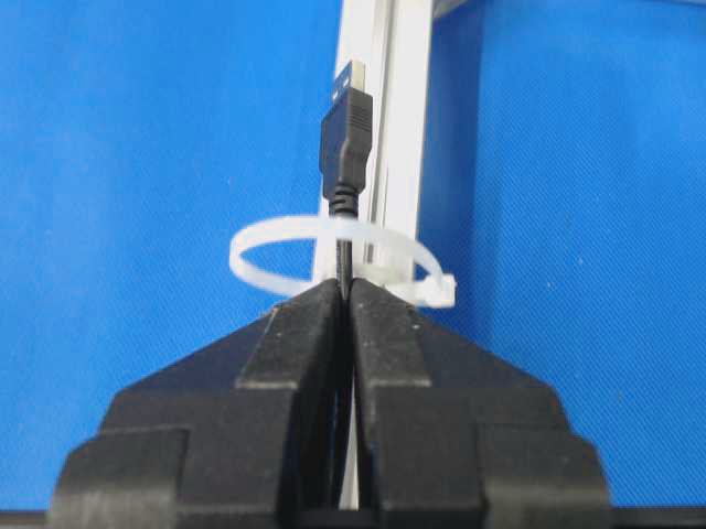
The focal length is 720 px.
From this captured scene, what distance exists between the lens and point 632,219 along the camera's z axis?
24.8 cm

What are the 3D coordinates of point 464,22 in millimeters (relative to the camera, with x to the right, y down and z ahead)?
(44, -96, 272)

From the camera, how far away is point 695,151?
25.8 cm

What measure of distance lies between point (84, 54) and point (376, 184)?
0.121m

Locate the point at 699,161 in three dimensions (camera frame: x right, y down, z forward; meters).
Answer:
(0.126, -0.041, 0.257)

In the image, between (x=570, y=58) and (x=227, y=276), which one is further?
(x=570, y=58)

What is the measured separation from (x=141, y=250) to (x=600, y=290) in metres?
0.152

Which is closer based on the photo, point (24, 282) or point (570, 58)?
point (24, 282)

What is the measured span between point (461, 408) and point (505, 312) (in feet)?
0.528

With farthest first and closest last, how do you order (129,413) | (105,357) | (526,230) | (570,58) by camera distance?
1. (570,58)
2. (526,230)
3. (105,357)
4. (129,413)

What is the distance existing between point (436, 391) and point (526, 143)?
7.57 inches

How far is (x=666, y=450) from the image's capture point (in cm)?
22.1

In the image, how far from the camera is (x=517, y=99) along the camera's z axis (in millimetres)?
262

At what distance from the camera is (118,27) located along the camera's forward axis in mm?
265

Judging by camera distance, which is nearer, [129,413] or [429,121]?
[129,413]

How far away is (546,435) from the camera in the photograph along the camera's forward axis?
0.237ft

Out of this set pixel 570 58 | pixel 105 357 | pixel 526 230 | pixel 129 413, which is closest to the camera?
pixel 129 413

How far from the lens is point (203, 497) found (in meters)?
0.063

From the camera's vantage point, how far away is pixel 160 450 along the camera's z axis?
0.068 meters

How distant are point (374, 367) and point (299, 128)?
17.6 centimetres

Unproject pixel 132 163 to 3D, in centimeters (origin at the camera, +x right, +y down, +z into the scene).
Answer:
(-7.4, -3.8, 24.5)

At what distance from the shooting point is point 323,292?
0.139 meters

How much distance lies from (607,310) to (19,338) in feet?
0.617
